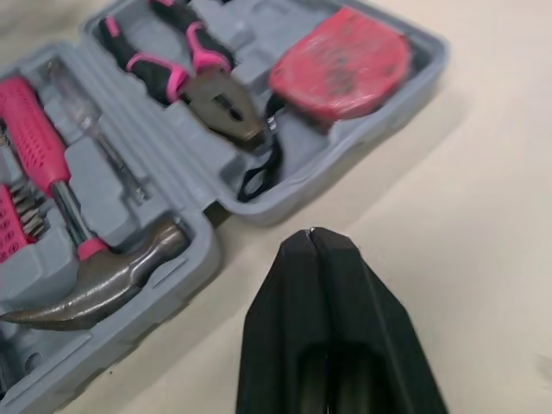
Between the pink grip @ column 36, row 138 and the surface at column 319, row 150, the one that comes first in depth is the surface at column 319, row 150.
Out of the surface at column 373, row 196 and the surface at column 101, row 121, the one further from the camera is the surface at column 101, row 121.
Of the surface at column 155, row 160 and the surface at column 128, row 351, the lower depth value goes to the surface at column 128, row 351.
In the real scene, the surface at column 235, row 246 and the pink grip @ column 36, row 138 are separated by 123 mm, point to point.
Measured from the camera, the surface at column 251, row 206 is 131 mm away.
The depth at the surface at column 235, row 246 is 143 mm.
A straight line from the surface at column 251, row 206 to the surface at column 128, row 351 would be 74 mm long.
